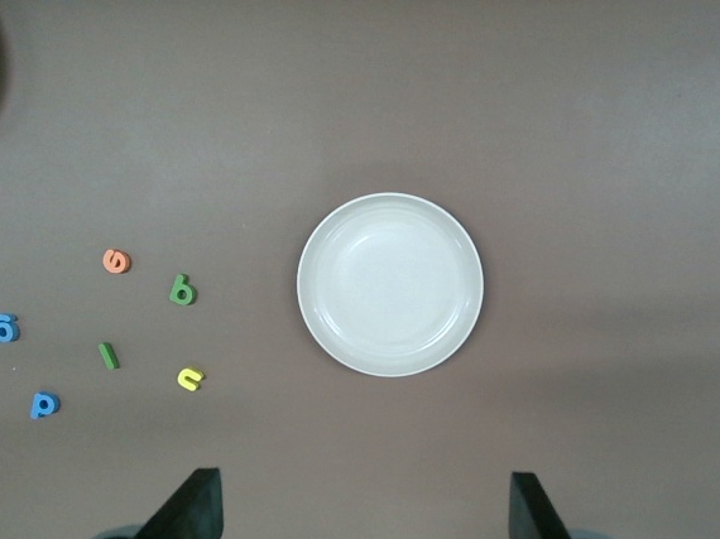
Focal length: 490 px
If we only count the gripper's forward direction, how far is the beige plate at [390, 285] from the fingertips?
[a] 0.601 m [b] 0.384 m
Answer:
[b] 0.384 m
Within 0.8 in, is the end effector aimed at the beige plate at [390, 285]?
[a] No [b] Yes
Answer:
[a] No
